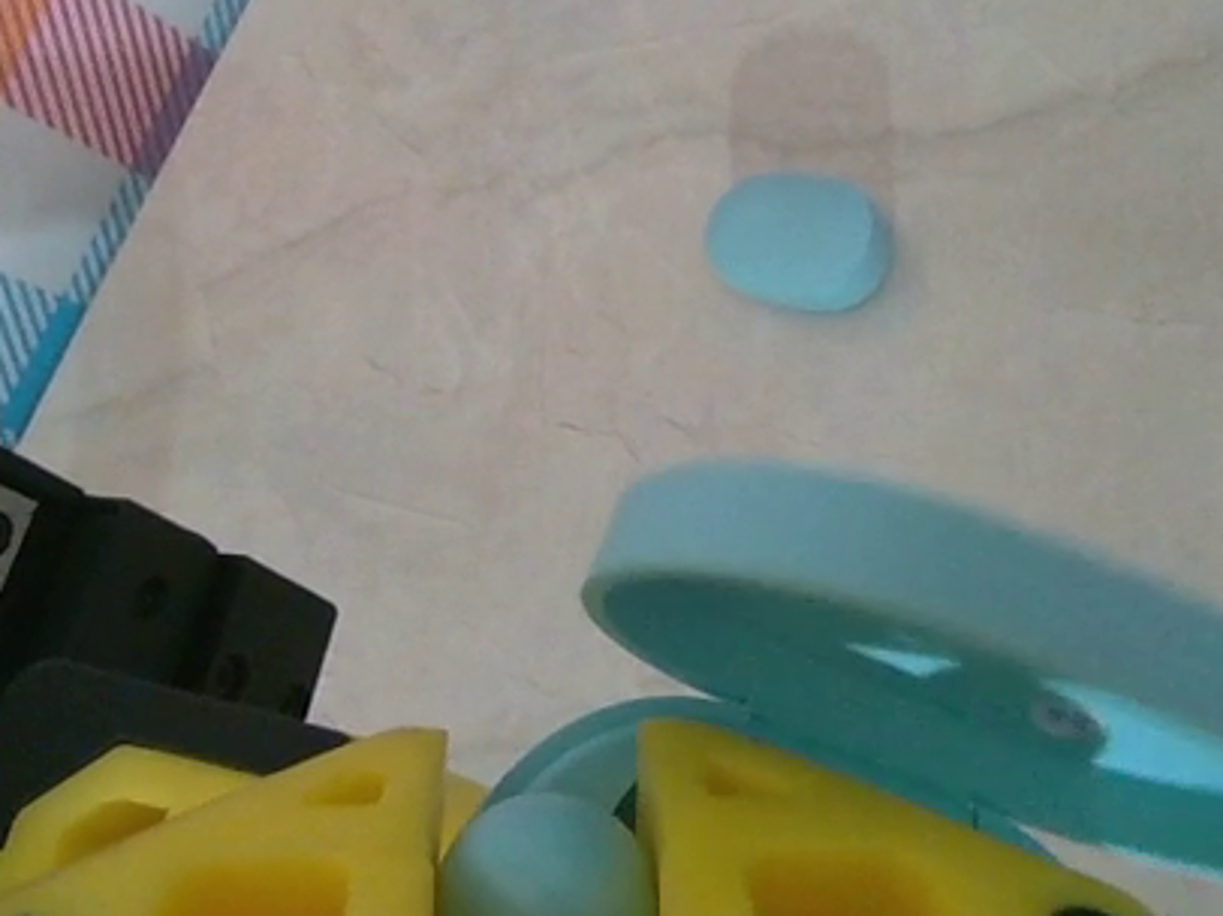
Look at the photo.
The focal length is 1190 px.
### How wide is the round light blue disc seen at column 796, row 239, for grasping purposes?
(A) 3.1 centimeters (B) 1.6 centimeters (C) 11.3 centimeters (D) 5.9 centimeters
(D)

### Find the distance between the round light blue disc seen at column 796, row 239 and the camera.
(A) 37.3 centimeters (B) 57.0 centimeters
(A)

